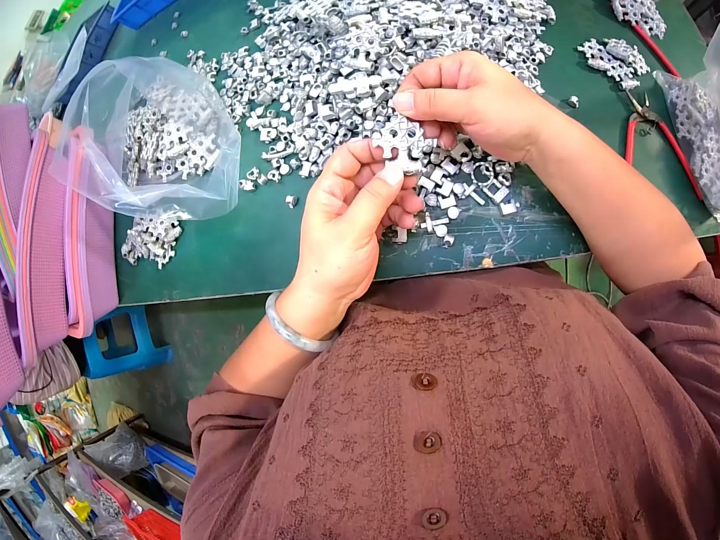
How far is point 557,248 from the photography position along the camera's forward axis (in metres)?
0.24

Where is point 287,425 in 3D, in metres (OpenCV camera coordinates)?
(-0.048, 0.100, 0.179)

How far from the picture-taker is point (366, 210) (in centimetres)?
19.0

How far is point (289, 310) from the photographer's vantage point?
0.23 meters

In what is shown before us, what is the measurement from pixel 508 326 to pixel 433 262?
0.10 m

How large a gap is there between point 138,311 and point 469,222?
1.30 meters

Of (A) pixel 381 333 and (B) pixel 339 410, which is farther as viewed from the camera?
(A) pixel 381 333

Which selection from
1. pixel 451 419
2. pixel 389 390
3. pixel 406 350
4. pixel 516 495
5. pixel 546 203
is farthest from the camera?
pixel 546 203

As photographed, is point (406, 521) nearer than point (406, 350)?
Yes

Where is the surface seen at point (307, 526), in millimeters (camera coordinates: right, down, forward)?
(-31, 135, 120)

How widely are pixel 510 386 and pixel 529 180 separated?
182 millimetres

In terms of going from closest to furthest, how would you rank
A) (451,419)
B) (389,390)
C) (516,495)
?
(516,495) → (451,419) → (389,390)

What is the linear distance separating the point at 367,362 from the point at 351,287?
52 mm

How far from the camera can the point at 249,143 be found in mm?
299

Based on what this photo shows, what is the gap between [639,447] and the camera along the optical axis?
0.09m

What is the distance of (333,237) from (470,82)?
13.5cm

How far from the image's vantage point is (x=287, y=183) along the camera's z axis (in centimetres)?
29.2

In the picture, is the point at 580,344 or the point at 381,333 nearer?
the point at 580,344

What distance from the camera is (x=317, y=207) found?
20.5 centimetres

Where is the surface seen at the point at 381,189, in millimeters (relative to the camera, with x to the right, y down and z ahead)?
(13, -51, 194)

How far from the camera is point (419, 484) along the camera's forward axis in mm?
129

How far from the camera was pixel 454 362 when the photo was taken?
17.2 centimetres

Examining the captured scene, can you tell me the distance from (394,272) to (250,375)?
0.529 feet
